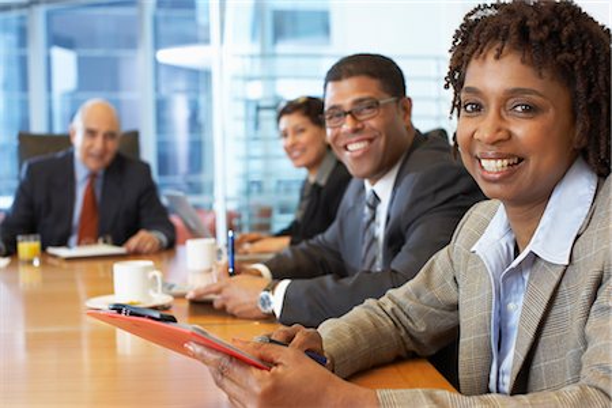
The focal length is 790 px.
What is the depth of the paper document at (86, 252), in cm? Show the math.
Edges: (48, 254), (125, 248)
Real size ~ 28.5 cm
Size in pixels = sqrt((125 - 48)**2 + (254 - 248)**2) = 77 px
Depth = focal length * real size / size in pixels = 790 * 28.5 / 77 = 292.4 cm
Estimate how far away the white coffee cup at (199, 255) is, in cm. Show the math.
Edges: (200, 238), (200, 272)
Real size ~ 10.1 cm
Size in pixels = 272 - 238 = 34 px
Depth = focal length * real size / size in pixels = 790 * 10.1 / 34 = 234.7 cm
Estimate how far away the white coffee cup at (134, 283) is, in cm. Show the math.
Edges: (113, 280), (162, 280)
Real size ~ 11.8 cm
Size in pixels = 162 - 113 = 49 px
Depth = focal length * real size / size in pixels = 790 * 11.8 / 49 = 190.2 cm
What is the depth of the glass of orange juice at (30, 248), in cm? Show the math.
Edges: (34, 234), (34, 266)
Real size ~ 11.6 cm
Size in pixels = 266 - 234 = 32 px
Depth = focal length * real size / size in pixels = 790 * 11.6 / 32 = 286.4 cm
